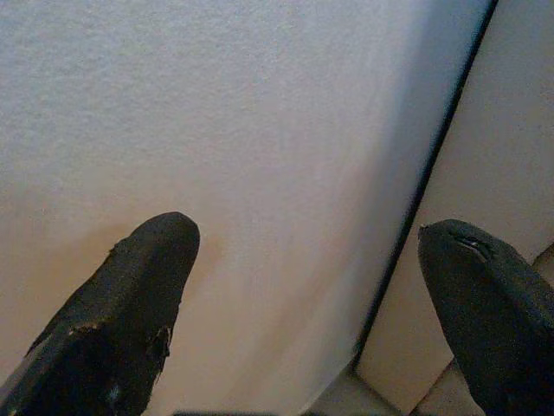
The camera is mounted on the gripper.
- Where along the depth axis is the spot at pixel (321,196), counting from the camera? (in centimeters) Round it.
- 27 cm
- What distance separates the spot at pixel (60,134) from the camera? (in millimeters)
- 110 mm
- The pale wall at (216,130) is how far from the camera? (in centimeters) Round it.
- 15 cm
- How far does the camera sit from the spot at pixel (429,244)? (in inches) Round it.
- 4 in
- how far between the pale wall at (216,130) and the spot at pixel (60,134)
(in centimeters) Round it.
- 6 cm
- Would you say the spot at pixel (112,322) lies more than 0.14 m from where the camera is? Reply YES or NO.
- NO
